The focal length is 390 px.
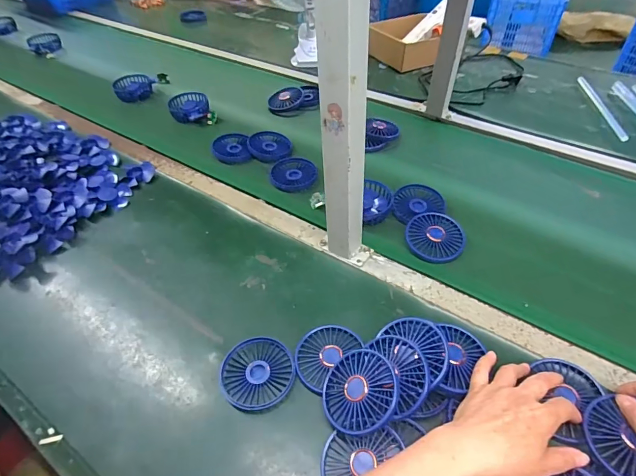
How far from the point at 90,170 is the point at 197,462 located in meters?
0.570

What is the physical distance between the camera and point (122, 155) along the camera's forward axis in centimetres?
76.0

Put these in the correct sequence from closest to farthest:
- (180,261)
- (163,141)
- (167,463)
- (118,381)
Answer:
(167,463) → (118,381) → (180,261) → (163,141)

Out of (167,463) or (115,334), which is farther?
(115,334)

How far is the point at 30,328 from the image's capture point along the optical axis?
51.8 centimetres

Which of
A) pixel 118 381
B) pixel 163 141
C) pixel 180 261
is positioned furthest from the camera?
pixel 163 141

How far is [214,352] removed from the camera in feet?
1.596

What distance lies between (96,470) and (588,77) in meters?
1.163

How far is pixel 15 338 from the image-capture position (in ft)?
1.676

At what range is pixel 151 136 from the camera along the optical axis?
0.812 meters

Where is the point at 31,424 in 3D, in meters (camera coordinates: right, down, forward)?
(-0.322, 0.211, 0.441)

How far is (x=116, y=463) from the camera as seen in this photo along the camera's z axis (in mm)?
412

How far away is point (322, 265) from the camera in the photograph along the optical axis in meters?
0.577

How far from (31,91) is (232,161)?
61.2 cm

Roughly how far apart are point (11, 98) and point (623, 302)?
1.262 m

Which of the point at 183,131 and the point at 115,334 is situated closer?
the point at 115,334

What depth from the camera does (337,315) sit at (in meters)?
0.531

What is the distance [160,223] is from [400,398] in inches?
18.24

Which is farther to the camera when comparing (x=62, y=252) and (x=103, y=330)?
(x=62, y=252)

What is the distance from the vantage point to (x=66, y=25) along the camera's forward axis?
1.257 m

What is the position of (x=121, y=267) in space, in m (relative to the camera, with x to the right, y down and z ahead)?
(-0.296, 0.044, 0.590)

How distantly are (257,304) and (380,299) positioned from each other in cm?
16.9

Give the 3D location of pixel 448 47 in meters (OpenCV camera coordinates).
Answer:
(0.238, -0.346, 0.712)
